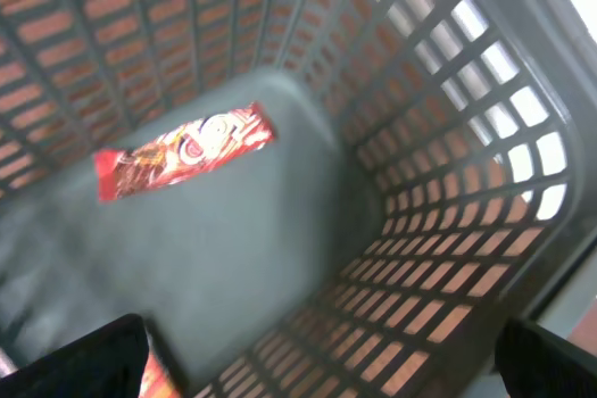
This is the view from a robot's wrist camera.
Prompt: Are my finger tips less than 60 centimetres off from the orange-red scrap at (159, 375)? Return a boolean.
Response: True

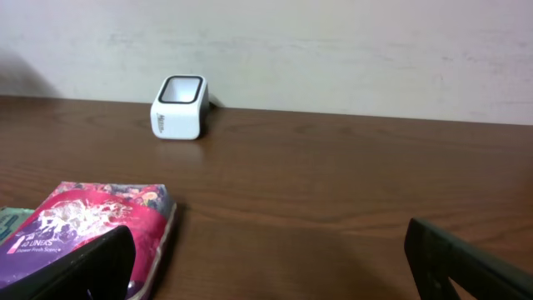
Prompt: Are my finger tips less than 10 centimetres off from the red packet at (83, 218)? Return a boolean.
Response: False

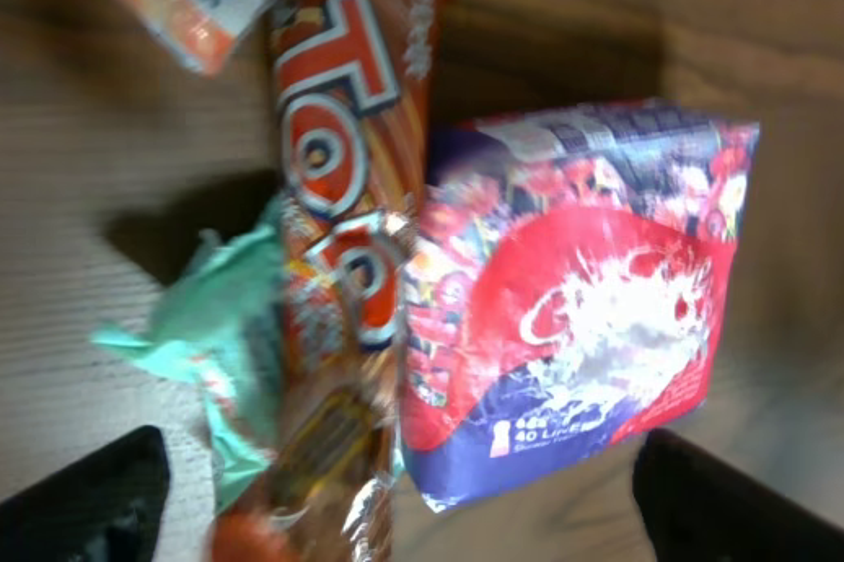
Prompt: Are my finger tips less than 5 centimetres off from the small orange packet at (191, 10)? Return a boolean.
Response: False

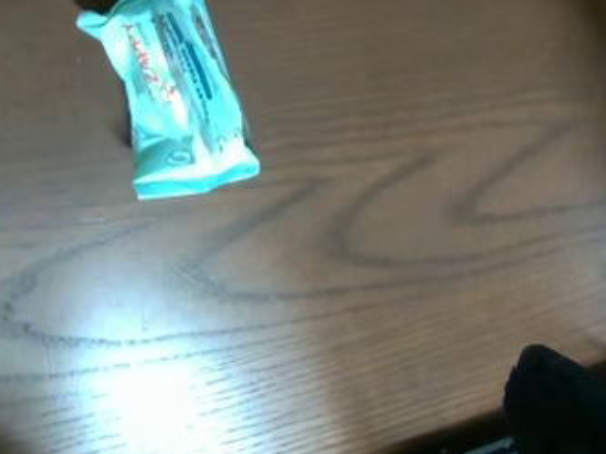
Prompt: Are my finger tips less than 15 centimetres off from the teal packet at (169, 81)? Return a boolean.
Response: False

